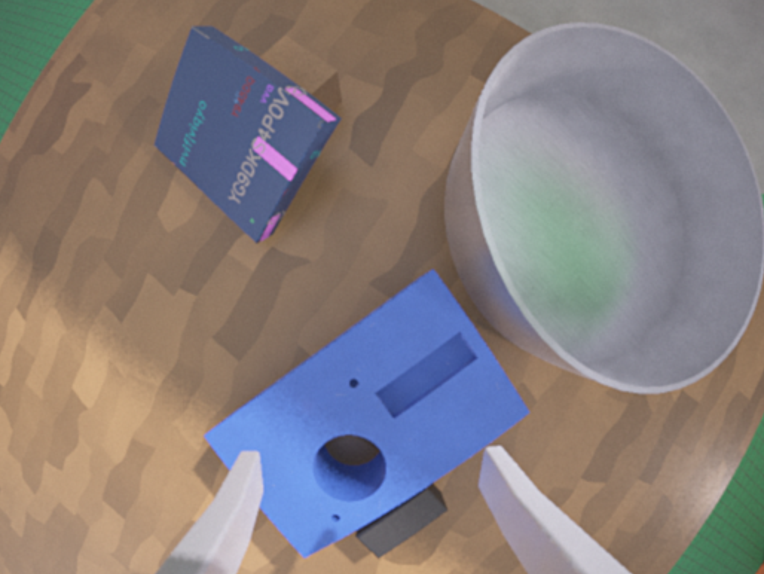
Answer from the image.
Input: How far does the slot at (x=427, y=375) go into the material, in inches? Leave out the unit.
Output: 0.4
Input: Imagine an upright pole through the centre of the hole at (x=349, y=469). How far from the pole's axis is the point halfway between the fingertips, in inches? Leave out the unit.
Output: 1.6
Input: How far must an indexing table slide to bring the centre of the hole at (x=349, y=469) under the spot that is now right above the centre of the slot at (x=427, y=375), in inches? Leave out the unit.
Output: 2.6
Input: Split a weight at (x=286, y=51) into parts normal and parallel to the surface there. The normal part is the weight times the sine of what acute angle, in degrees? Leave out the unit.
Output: 90
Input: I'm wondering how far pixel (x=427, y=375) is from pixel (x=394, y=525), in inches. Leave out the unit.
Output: 4.1
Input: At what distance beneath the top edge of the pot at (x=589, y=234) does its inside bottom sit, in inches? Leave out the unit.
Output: 3.4
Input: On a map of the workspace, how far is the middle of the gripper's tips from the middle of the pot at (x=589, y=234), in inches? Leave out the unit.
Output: 7.4
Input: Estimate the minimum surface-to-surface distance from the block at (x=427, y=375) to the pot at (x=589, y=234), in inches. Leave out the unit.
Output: 0.6
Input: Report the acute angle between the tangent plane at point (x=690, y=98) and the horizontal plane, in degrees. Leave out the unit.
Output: 89
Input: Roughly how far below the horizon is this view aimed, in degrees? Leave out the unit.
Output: 87
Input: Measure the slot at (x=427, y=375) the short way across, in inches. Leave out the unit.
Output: 0.7
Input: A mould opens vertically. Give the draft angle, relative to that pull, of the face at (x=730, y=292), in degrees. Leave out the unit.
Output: 1
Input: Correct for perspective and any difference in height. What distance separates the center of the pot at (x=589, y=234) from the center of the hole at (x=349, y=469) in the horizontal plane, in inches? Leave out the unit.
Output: 8.7
